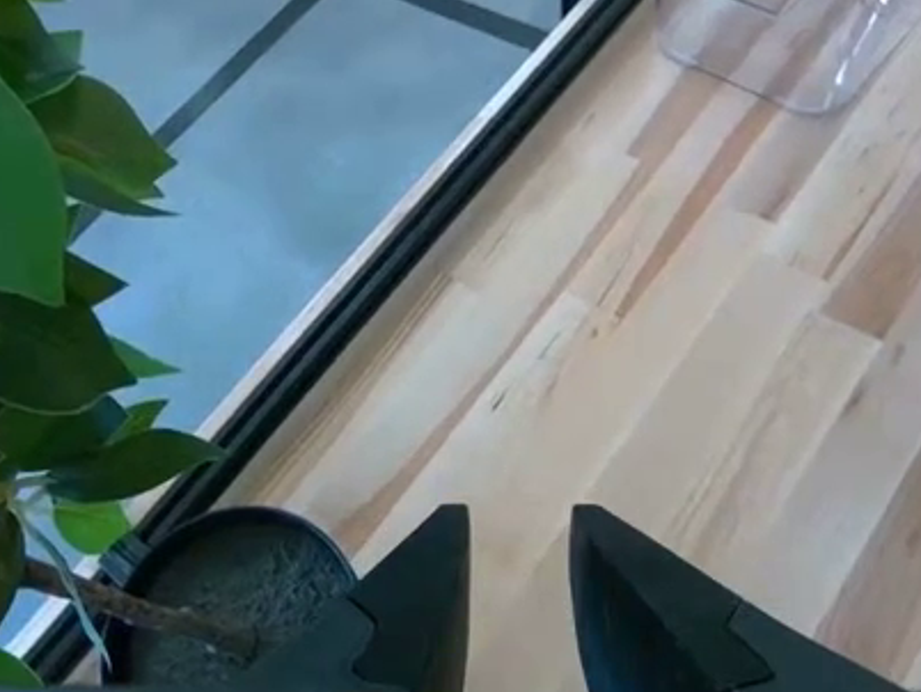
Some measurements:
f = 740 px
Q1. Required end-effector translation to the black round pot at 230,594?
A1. Approximately 11.9 centimetres to the left, 14.4 centimetres down and 20.1 centimetres forward.

